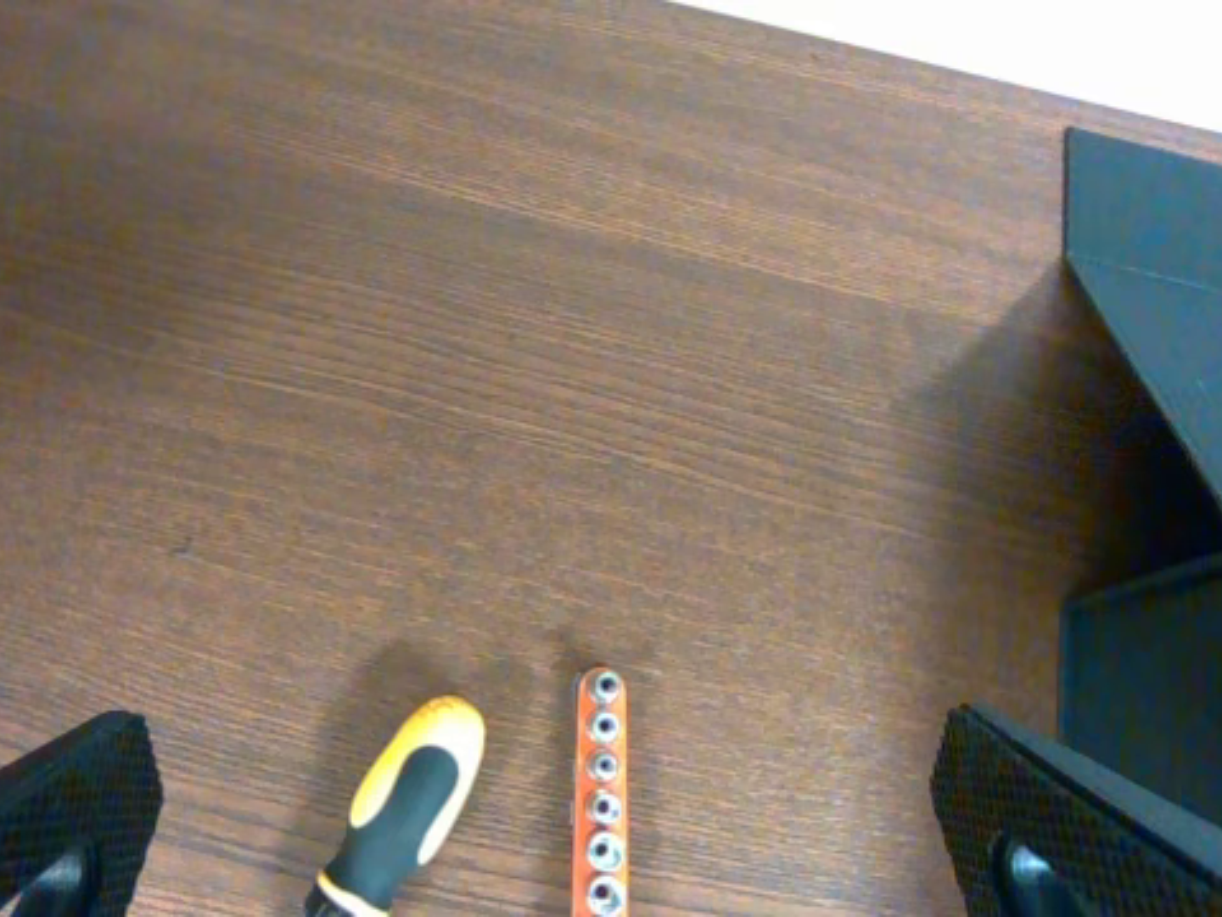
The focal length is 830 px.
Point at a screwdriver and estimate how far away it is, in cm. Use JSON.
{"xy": [423, 775], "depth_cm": 24.8}
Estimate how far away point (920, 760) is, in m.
0.292
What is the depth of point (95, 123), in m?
0.359
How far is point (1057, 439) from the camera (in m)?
0.345
